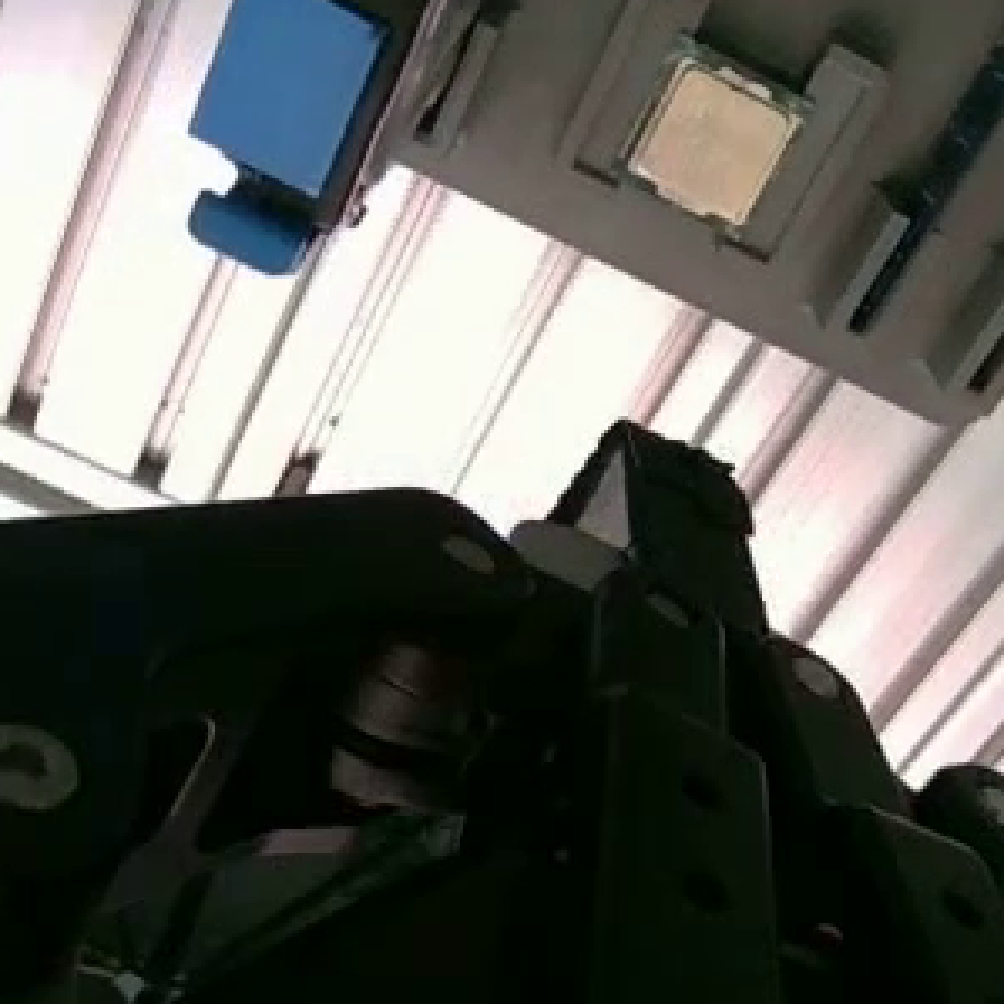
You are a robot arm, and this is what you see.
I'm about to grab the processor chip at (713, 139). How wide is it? 3.4 centimeters or so.
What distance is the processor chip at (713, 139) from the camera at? 32.3 centimeters from the camera.
